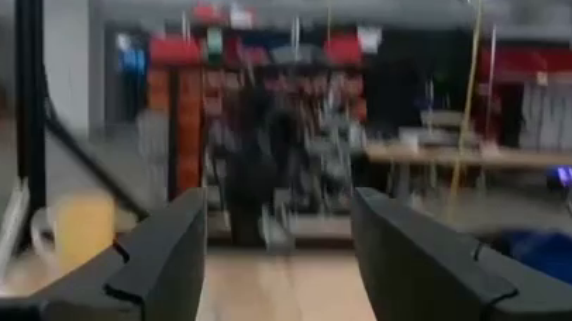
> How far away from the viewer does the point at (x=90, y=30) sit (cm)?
Estimated at 434.2 cm.
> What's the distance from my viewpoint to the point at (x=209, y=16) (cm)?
432.8 cm, roughly.
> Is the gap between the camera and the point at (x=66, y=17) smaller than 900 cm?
yes
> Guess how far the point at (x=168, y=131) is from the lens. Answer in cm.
The depth is 270.1 cm.
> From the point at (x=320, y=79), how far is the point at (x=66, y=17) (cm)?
They're about 319.7 cm apart.
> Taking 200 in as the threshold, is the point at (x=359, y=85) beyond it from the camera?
no
